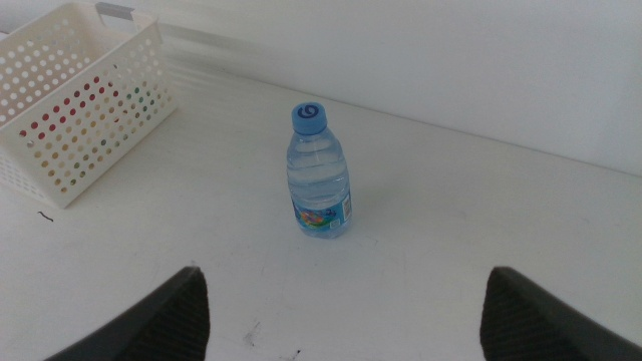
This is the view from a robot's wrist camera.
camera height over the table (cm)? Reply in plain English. The camera is 42.3cm above the table.
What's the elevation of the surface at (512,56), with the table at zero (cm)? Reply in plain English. The surface at (512,56) is 12.8cm above the table.
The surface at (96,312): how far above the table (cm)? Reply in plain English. Relative to the table, the height of the surface at (96,312) is 0.0cm.
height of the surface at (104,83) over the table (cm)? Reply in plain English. Measured up from the table, the surface at (104,83) is at 11.4cm.
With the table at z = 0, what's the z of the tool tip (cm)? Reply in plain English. The tool tip's height over the table is 31.5cm.
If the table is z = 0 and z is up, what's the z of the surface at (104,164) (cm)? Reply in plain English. Measured up from the table, the surface at (104,164) is at 1.6cm.
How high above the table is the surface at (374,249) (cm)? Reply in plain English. Relative to the table, the height of the surface at (374,249) is 0.0cm.
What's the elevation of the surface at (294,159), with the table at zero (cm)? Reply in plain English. Measured up from the table, the surface at (294,159) is at 12.4cm.
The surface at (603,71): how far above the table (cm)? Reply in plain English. The surface at (603,71) is 13.3cm above the table.
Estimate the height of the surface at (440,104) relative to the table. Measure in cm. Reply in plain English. Measured up from the table, the surface at (440,104) is at 3.5cm.
